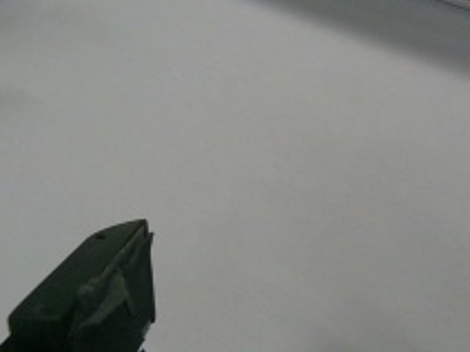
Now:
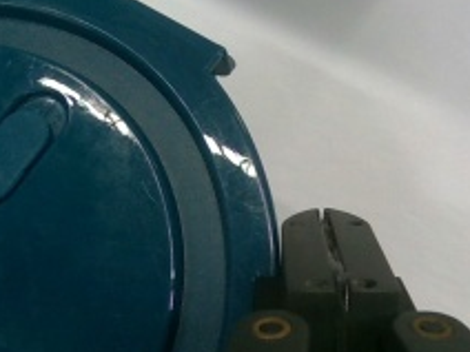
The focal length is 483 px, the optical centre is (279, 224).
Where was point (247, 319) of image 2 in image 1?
on the gripper
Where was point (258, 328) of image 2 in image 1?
on the gripper
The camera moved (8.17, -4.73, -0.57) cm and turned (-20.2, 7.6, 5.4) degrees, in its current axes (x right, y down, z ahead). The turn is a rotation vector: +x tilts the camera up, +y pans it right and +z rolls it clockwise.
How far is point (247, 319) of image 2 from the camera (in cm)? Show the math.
Same point in image 1: it moves with the camera, so can't triangulate
Estimated depth ≈ 7.7 cm
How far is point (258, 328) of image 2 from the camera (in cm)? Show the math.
Same point in image 1: it moves with the camera, so can't triangulate
Estimated depth ≈ 7.5 cm
